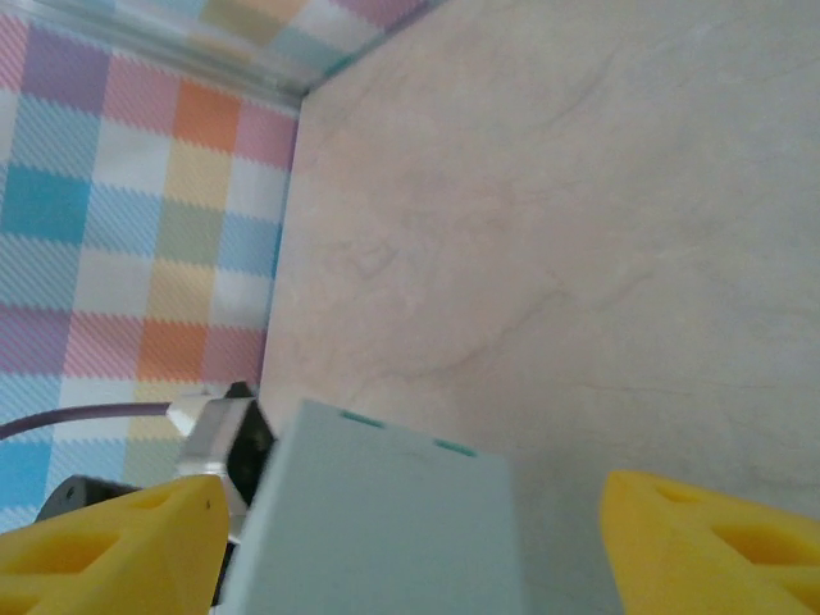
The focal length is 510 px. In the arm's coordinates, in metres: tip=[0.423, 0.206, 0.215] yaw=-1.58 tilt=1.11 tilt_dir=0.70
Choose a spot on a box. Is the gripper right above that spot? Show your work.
Box: at (378, 525)
Going straight down, the gripper lands at: (799, 471)
Gap right in the picture ≈ -0.085 m
Gap up in the picture ≈ -0.016 m
Picture right, in the arm's axes = (cos(yaw), sin(yaw)) = (cos(-1.58), sin(-1.58)) = (-0.009, -1.000)
Picture up, in the arm's axes = (-sin(yaw), cos(yaw)) = (1.000, -0.009)
Move = gap right × picture right + gap up × picture up = -0.085 × (-0.009, -1.000) + (-0.016) × (1.000, -0.009) = (-0.015, 0.085) m
Goal = tip + move = (0.423, 0.206) + (-0.015, 0.085) = (0.408, 0.291) m
Length of the move = √((-0.015)² + 0.085²) = 0.086 m
Lined up (within 0.02 m)? 0.086 ≥ 0.02, so no
